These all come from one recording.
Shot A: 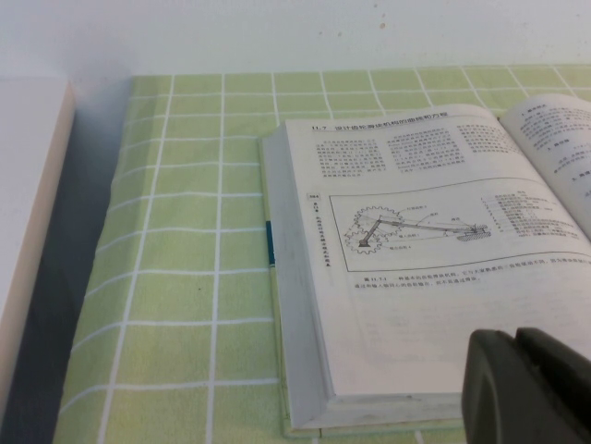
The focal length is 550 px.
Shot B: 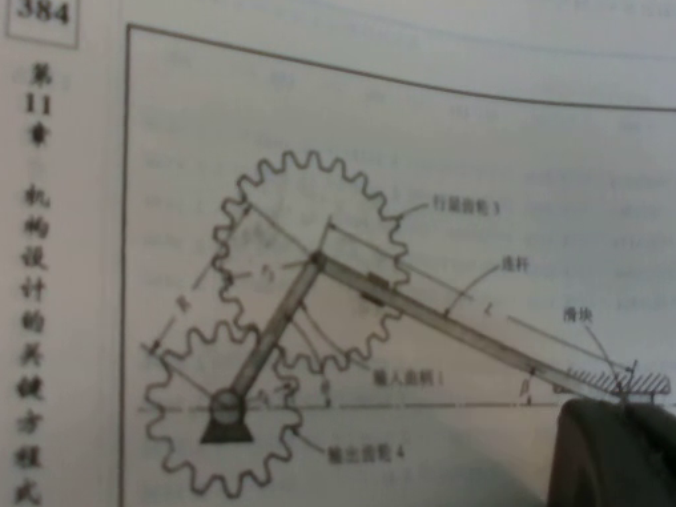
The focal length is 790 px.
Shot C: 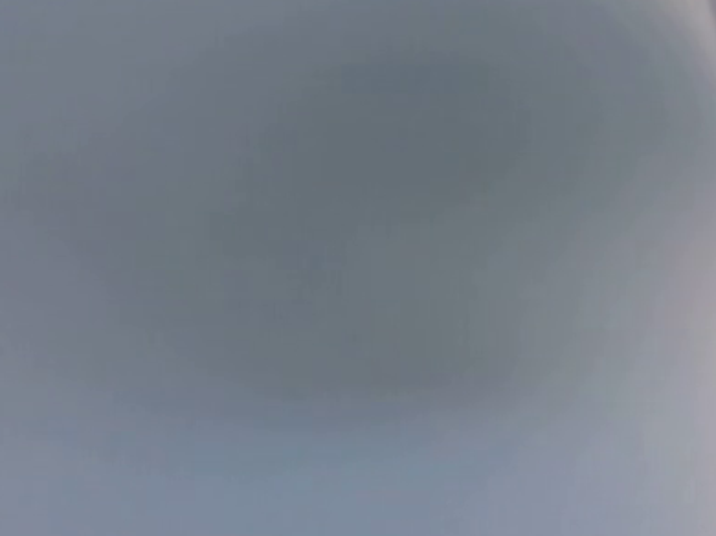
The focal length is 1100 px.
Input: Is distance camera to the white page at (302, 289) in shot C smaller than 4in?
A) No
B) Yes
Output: A) No
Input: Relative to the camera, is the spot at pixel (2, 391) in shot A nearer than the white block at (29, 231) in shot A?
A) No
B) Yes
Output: B) Yes
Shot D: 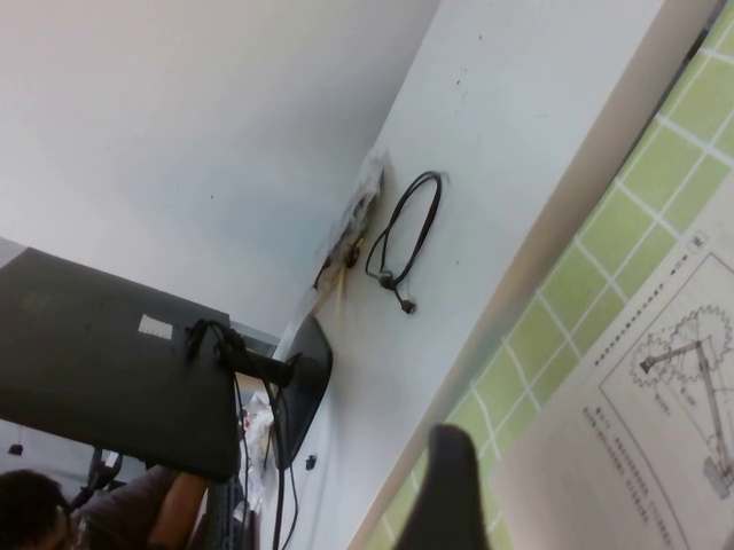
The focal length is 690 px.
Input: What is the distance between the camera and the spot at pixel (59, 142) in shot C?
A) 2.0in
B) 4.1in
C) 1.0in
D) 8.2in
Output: D) 8.2in
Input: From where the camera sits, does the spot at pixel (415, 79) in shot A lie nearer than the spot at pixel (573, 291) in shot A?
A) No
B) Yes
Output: A) No
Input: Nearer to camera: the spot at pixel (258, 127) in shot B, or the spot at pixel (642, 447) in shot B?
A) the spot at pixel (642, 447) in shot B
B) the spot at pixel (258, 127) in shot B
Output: A) the spot at pixel (642, 447) in shot B
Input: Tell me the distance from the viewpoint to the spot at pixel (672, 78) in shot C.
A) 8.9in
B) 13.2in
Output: A) 8.9in
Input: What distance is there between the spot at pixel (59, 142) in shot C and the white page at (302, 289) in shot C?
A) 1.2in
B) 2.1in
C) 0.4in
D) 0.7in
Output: B) 2.1in
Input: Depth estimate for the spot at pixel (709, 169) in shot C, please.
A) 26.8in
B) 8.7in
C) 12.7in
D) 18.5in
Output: B) 8.7in
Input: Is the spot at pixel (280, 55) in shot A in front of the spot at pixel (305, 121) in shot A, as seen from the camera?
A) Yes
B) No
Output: B) No
